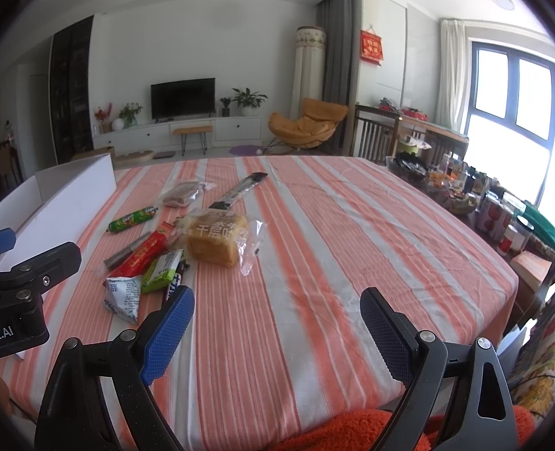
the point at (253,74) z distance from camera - 97 inches
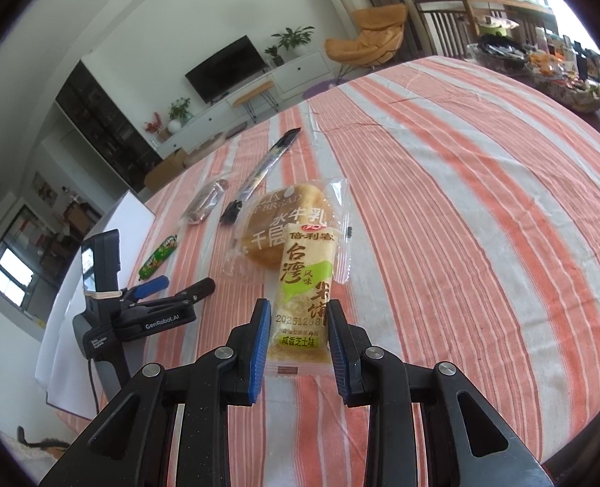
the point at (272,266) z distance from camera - 9 inches
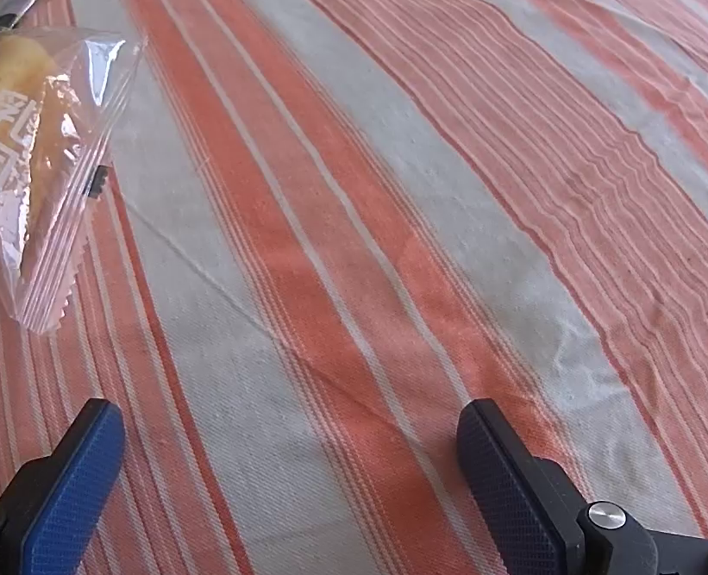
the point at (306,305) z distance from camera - 5 inches
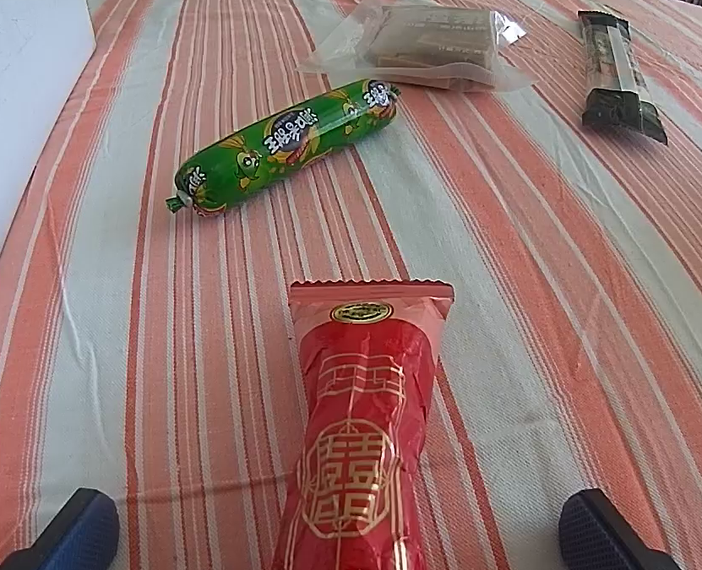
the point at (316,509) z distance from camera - 3 inches
